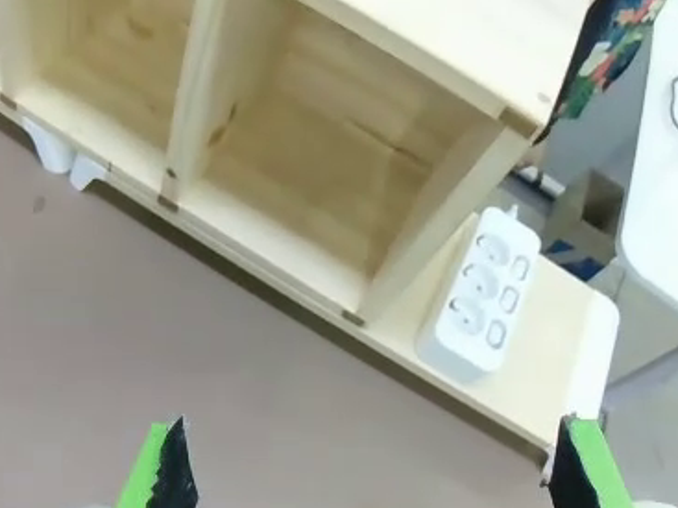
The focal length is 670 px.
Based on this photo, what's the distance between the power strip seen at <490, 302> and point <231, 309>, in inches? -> 9.3 inches
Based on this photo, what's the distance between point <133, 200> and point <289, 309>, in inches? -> 7.3 inches
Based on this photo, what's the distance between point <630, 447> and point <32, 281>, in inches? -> 70.6 inches
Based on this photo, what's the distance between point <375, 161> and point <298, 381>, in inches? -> 8.9 inches
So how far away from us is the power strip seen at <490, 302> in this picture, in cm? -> 59.6 centimeters
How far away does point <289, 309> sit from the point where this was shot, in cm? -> 63.1 centimeters
